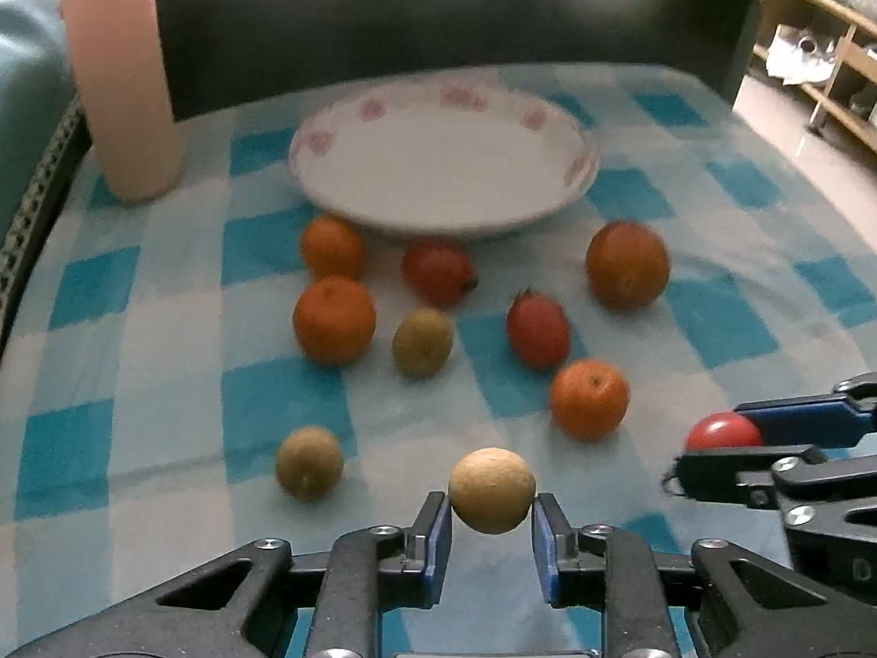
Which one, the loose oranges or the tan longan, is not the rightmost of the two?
the loose oranges
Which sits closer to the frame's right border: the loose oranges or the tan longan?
the tan longan
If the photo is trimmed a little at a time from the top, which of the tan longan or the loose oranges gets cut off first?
the loose oranges
